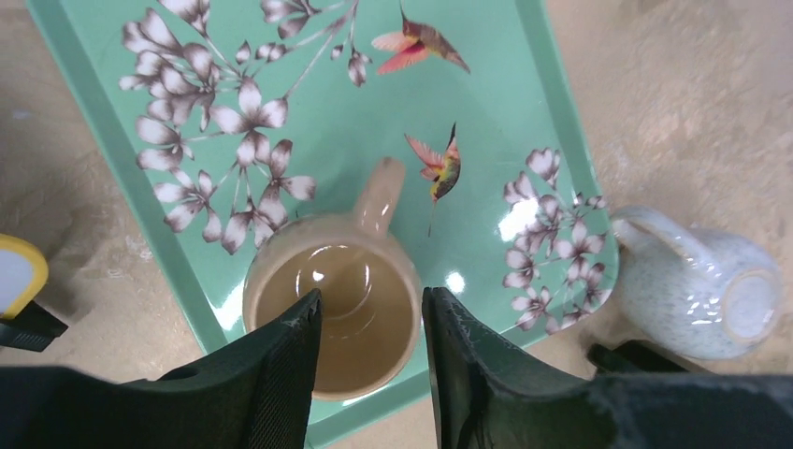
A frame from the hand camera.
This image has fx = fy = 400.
Would pulling the speckled white mug at <698, 282> toward the beige glazed ceramic mug at <307, 248> mean dragging it to the right in the image? Answer in JSON.

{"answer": "no"}

To set a cup down right next to the green floral tray at <249, 97>, which side of the image should it go on, right or left? Answer in JSON.

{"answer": "left"}

Compared with panning right, does panning the camera left carry less or more chance of the green floral tray at <249, 97> blocking the middle of the view? Answer in JSON.

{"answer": "more"}

Which way would a fan aimed from the beige glazed ceramic mug at <307, 248> at the speckled white mug at <698, 282> push the air, right or left as seen by the camera? Answer in JSON.

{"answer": "right"}

